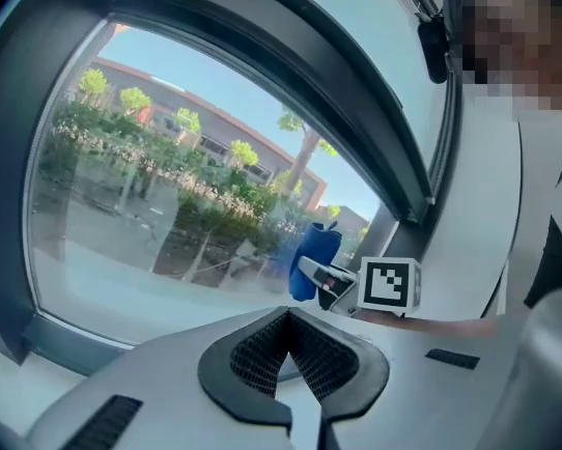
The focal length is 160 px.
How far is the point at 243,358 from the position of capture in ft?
0.20

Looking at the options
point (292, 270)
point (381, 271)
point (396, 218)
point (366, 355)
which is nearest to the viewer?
point (366, 355)

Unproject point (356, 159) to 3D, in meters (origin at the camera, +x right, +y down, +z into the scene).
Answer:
(0.161, -0.143, 0.305)

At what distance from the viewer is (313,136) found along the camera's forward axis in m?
0.29

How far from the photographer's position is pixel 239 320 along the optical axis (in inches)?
3.25

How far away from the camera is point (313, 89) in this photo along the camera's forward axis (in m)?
0.19

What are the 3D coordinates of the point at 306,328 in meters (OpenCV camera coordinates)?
(0.015, 0.061, 0.082)

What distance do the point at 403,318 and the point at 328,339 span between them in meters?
0.17

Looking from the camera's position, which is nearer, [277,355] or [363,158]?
[277,355]

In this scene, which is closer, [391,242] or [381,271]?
[381,271]

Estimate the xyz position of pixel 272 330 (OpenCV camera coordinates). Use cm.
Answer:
(-0.5, 6.3, 8.2)

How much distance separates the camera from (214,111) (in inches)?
8.43

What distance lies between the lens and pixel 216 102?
0.682 feet

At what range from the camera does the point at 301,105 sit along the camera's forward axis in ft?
0.73

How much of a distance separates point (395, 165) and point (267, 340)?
14.02 inches

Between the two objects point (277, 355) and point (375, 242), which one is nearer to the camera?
point (277, 355)

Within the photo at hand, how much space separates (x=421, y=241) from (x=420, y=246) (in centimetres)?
1.8

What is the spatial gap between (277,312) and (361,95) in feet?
0.99

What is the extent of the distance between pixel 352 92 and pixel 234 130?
0.635 ft

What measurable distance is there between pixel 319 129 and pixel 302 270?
0.863ft

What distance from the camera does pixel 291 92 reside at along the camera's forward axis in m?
0.20

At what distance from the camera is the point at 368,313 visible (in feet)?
0.55

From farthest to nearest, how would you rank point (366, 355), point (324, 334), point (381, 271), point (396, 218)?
point (396, 218) → point (381, 271) → point (324, 334) → point (366, 355)
